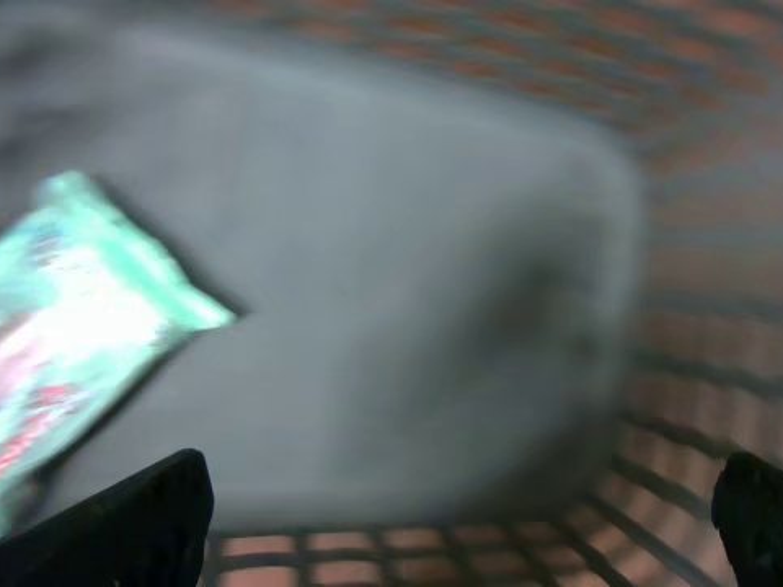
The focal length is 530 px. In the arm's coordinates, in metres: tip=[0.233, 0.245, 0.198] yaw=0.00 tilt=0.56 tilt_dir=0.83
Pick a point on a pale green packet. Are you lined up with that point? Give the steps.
Pale green packet: at (72, 302)
Where the gripper would land: (314, 344)
Error right in the image ≈ -0.095 m
Error up in the image ≈ 0.024 m
Image right, in the arm's axes = (cos(yaw), sin(yaw)) = (cos(0.00), sin(0.00)) = (1.000, 0.000)
Image up, in the arm's axes = (-sin(yaw), cos(yaw)) = (0.000, 1.000)
Move = error right * image right + error up * image up = -0.095 * (1.000, 0.000) + 0.024 * (0.000, 1.000) = (-0.095, 0.024) m
New position = tip + move = (0.233, 0.245) + (-0.095, 0.024) = (0.138, 0.269) m
Distance to move = sqrt((-0.095)^2 + 0.024^2) = 0.098 m
Lined up (within 0.02 m)? 0.098 >= 0.02, so no
